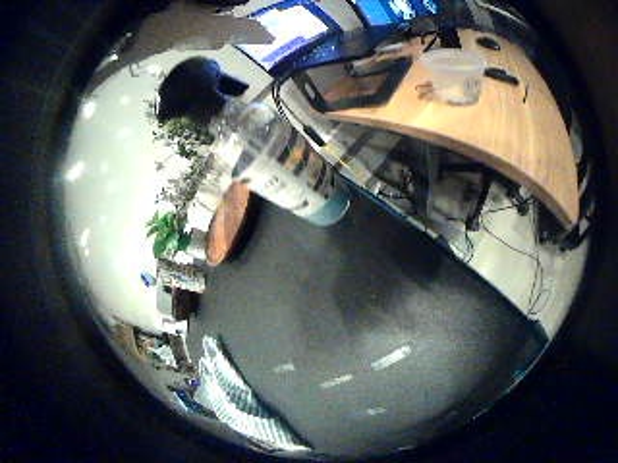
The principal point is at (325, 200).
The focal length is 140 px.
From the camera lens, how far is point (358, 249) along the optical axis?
0.154 m

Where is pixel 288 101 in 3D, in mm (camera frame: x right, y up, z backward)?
(-161, 379, -509)

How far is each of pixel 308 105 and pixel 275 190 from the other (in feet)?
1.901

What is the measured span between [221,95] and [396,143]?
1.078 metres

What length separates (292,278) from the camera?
18.0 centimetres

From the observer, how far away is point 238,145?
3.46 inches

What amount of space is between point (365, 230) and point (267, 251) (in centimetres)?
17.8

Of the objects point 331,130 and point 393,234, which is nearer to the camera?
point 393,234

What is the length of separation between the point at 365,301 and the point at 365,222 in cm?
8.6

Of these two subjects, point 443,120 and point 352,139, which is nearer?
point 443,120

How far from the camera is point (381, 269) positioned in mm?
130

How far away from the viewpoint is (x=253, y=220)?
1.018 feet

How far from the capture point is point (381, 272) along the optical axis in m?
0.128

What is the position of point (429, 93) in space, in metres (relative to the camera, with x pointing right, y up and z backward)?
(0.203, 0.205, -0.212)

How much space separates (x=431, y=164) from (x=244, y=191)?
1.725 ft

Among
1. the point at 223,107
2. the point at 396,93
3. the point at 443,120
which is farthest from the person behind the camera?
the point at 396,93

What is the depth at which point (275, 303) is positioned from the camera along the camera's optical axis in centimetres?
17.3

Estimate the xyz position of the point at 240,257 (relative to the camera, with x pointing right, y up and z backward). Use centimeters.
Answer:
(-19.6, -13.8, -27.5)

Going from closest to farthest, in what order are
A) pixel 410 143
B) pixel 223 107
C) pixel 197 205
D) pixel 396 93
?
pixel 223 107 → pixel 396 93 → pixel 410 143 → pixel 197 205

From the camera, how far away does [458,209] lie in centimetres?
67.6

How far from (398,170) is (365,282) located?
99.1 cm

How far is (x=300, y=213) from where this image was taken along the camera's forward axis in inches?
6.18

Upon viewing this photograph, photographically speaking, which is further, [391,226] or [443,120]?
[443,120]
